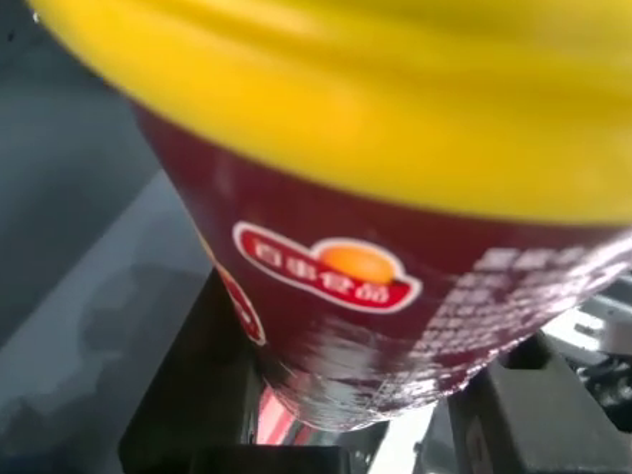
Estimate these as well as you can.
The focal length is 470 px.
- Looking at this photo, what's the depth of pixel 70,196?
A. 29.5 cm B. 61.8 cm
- A
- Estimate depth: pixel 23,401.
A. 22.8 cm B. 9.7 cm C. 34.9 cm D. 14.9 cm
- A
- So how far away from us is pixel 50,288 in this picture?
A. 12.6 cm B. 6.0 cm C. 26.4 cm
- C
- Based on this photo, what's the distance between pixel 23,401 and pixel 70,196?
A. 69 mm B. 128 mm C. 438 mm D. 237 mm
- B
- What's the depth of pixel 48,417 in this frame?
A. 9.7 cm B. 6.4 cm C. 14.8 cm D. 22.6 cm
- D
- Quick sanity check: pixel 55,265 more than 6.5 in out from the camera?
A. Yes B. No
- A
